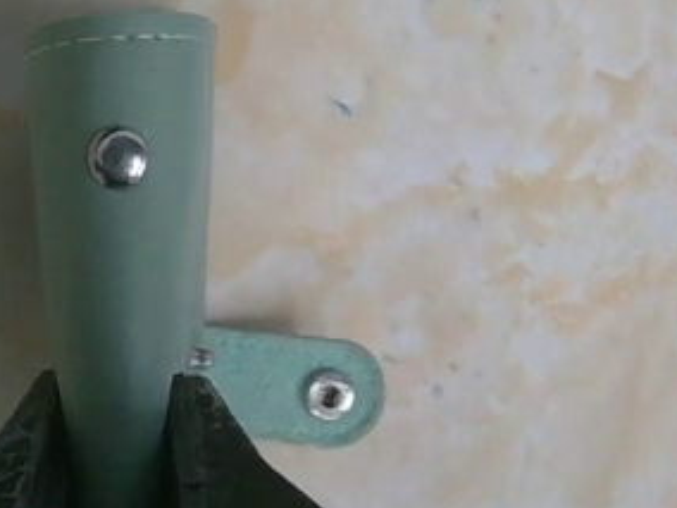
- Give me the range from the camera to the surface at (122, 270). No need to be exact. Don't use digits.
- eleven centimetres
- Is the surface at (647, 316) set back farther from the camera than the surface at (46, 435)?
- yes
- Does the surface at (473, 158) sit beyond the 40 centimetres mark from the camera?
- no
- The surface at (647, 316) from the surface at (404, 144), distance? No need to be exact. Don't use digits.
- thirteen centimetres
